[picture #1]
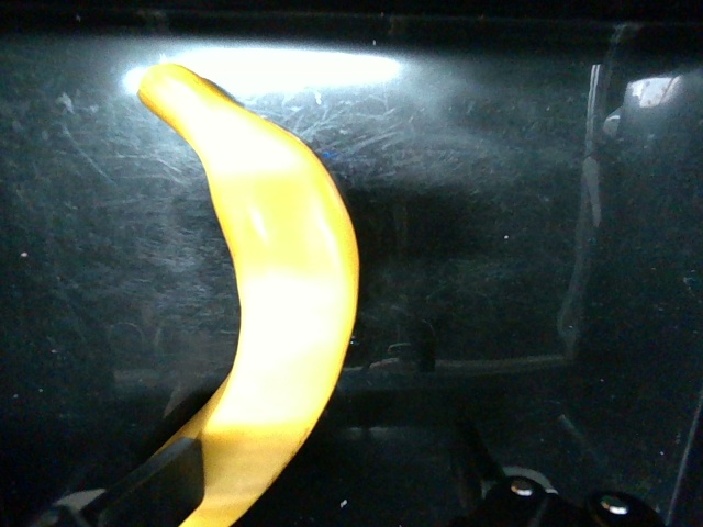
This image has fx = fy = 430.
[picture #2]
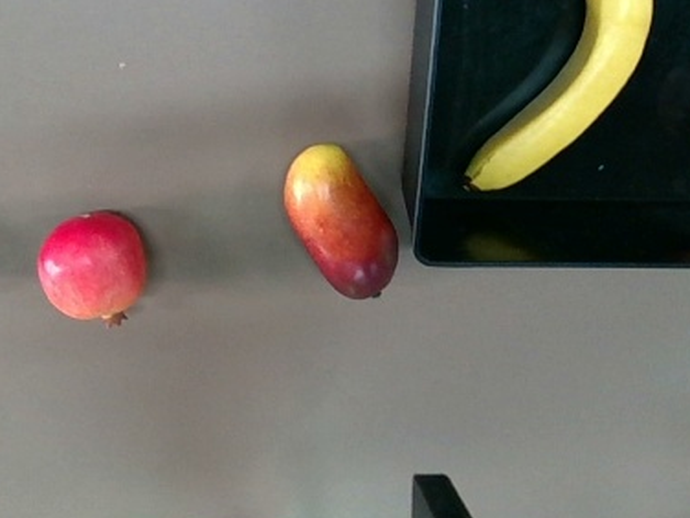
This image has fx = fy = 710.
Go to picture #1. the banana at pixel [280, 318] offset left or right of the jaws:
left: 0.5 inches
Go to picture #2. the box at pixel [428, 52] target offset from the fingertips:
right: 4.4 inches, up: 5.5 inches, forward: 10.3 inches
